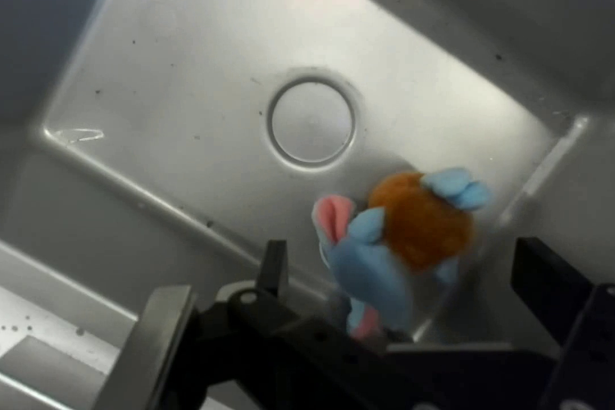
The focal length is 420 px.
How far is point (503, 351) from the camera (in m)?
0.096
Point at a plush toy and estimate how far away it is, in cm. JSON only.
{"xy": [406, 238], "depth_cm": 17.5}
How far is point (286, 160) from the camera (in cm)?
20.1
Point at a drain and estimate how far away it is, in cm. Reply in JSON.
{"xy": [312, 123], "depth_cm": 19.6}
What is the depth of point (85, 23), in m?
0.182
